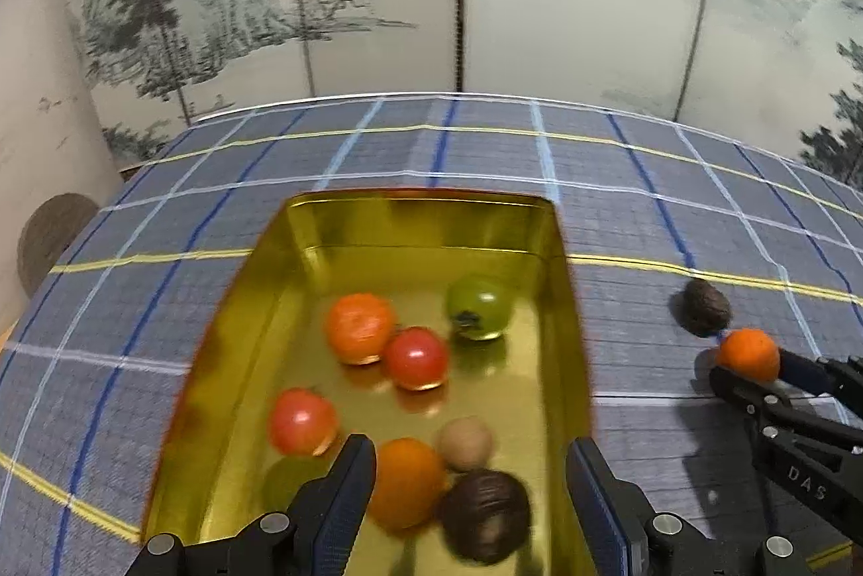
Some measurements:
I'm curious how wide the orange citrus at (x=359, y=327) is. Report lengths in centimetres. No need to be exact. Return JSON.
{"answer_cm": 4}
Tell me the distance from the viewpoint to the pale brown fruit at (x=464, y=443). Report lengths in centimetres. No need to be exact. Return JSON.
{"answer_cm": 17}
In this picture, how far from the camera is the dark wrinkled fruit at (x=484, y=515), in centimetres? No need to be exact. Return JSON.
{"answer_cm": 14}
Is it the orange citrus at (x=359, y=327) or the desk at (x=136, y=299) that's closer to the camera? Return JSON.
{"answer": "orange citrus"}
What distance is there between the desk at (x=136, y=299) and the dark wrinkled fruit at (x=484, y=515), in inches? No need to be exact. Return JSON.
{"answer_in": 12}
